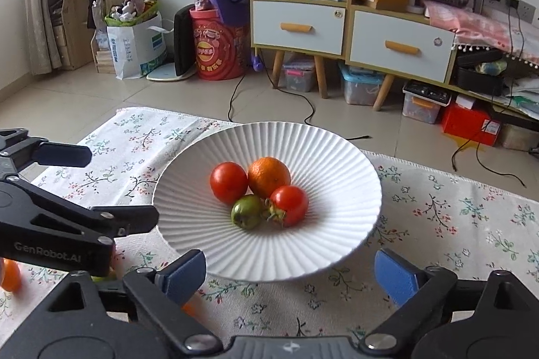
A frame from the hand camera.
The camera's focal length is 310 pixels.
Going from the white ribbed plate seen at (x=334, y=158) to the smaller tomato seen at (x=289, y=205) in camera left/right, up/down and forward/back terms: 5 cm to the left, 5 cm down and 5 cm back.
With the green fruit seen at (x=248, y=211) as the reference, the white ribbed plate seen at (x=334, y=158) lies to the right in the picture.
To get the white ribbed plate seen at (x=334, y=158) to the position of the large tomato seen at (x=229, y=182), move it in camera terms 10 cm to the left, 3 cm down and 4 cm back.
